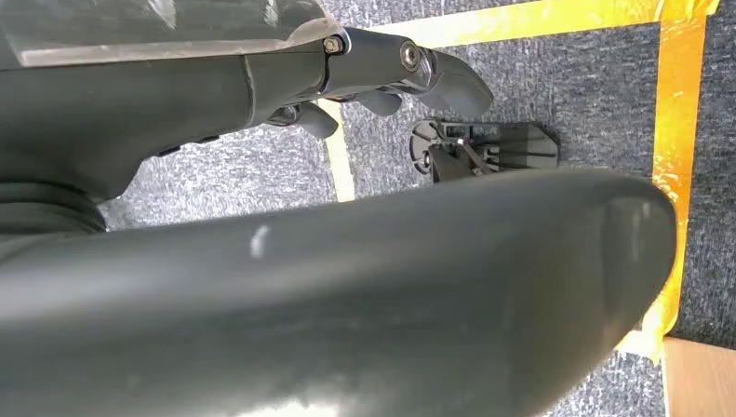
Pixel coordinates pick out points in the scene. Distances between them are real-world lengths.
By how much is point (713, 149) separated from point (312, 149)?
2.170 feet

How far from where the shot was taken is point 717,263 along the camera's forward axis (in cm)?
54.0

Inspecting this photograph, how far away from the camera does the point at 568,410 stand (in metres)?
0.749

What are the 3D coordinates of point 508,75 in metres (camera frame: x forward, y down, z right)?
(0.591, -0.197, 0.209)

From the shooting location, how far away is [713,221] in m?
0.525

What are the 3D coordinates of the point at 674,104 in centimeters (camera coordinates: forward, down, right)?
(50.1, -13.3, 39.3)

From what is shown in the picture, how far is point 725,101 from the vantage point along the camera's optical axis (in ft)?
1.556

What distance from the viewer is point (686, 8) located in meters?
0.464

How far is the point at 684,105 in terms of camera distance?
49.6 centimetres

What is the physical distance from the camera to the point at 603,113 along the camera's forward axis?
1.789 feet

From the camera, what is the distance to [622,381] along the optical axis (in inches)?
26.46

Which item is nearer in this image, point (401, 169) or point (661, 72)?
point (661, 72)

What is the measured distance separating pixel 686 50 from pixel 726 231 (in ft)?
0.803

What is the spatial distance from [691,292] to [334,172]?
636 mm

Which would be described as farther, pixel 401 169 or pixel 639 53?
pixel 401 169

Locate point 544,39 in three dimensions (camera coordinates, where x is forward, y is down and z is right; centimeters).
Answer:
(55.0, -23.5, 24.6)

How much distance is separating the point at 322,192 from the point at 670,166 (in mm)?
615

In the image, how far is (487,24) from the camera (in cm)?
58.1

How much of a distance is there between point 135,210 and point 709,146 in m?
1.472

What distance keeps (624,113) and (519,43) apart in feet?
0.566
